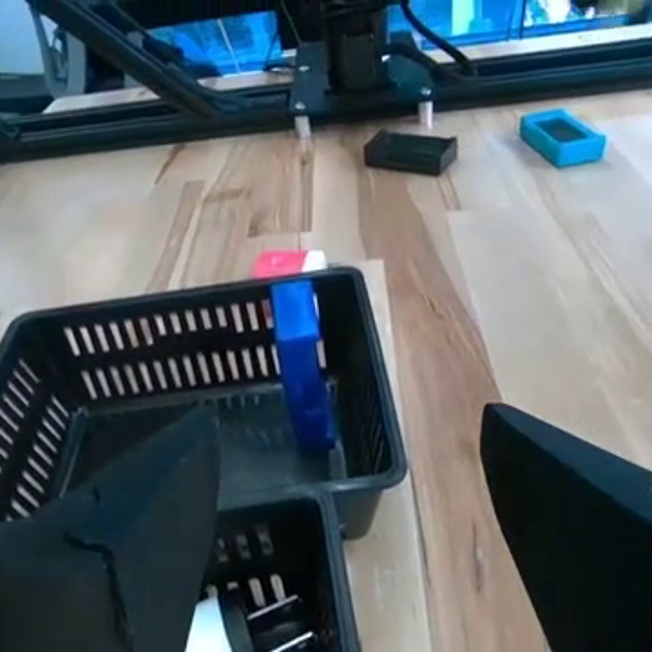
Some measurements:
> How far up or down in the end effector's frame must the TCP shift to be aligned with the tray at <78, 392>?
Move the gripper 7 centimeters down.
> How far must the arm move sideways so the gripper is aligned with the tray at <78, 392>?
Best guess: 12 centimeters to the left.
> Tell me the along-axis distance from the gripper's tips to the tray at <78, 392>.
15 centimeters or so.
